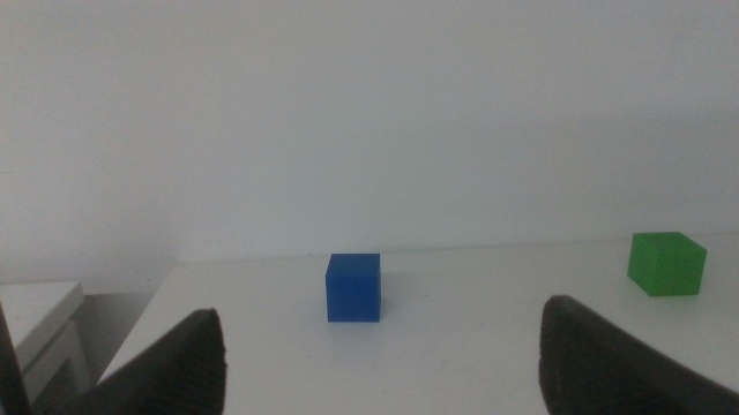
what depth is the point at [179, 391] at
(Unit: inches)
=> Looks like 3.7 in.
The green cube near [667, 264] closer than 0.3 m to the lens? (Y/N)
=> N.
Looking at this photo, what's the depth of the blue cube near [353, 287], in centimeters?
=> The camera is 50.2 cm from the blue cube near [353, 287].
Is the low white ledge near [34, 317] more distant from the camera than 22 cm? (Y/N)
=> Y.
